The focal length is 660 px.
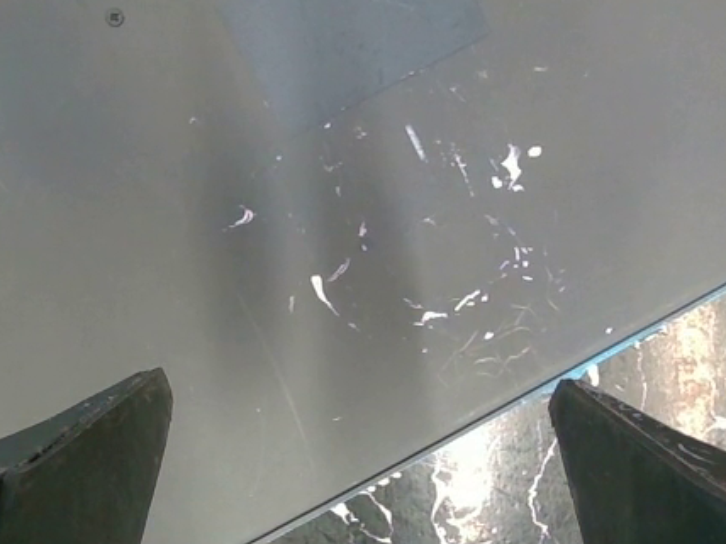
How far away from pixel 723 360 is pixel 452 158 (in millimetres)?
166

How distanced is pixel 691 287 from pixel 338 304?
13.3 centimetres

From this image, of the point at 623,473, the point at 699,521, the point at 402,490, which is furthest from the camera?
the point at 402,490

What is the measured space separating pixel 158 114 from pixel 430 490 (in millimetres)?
191

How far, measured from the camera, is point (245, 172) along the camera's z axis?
23.0 cm

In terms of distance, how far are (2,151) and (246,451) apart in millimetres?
132

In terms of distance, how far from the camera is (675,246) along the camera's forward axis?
0.800 ft

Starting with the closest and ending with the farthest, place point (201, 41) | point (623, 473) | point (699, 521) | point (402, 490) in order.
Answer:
point (699, 521) → point (623, 473) → point (201, 41) → point (402, 490)

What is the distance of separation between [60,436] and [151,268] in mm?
136

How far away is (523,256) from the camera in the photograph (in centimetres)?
24.0

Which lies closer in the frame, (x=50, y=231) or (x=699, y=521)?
(x=699, y=521)

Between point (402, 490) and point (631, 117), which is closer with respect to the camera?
point (631, 117)

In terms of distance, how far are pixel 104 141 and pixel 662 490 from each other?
20.0 centimetres

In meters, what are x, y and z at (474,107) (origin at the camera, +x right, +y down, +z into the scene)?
(0.039, -0.057, 0.234)

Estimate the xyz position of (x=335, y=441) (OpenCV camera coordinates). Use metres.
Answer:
(-0.010, 0.063, 0.241)

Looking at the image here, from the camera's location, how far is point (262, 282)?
0.767ft

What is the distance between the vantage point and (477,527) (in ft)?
0.964

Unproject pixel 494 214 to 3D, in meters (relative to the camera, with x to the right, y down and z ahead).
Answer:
(0.047, -0.020, 0.238)

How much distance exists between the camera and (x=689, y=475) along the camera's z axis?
89 millimetres

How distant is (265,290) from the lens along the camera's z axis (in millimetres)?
234

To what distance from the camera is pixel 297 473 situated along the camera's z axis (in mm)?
241

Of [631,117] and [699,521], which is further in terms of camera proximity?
[631,117]

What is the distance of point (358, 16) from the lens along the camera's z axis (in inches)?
9.00
